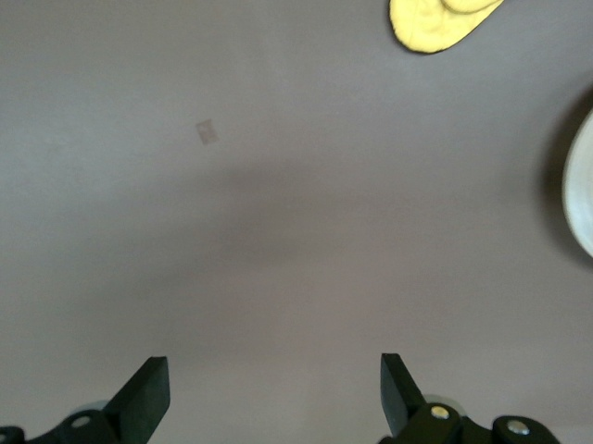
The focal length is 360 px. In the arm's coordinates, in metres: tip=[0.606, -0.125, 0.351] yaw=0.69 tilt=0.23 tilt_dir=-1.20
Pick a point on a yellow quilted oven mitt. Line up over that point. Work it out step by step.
Yellow quilted oven mitt: pixel (429, 27)
Going straight down, the gripper lands at: (310, 192)
Offset right in the image ~ 0.142 m
Offset up in the image ~ 0.200 m
Image right, in the arm's axes = (cos(yaw), sin(yaw)) = (cos(0.69), sin(0.69)) = (0.771, 0.637)
Image up, in the arm's axes = (-sin(yaw), cos(yaw)) = (-0.637, 0.771)
Move = offset right * image right + offset up * image up = 0.142 * (0.771, 0.637) + 0.200 * (-0.637, 0.771) = (-0.018, 0.245) m
Goal = tip + move = (0.606, -0.125) + (-0.018, 0.245) = (0.588, 0.120) m
Distance to move = sqrt((-0.018)**2 + 0.245**2) = 0.246 m
Already lined up (within 0.02 m)? 0.246 >= 0.02, so no
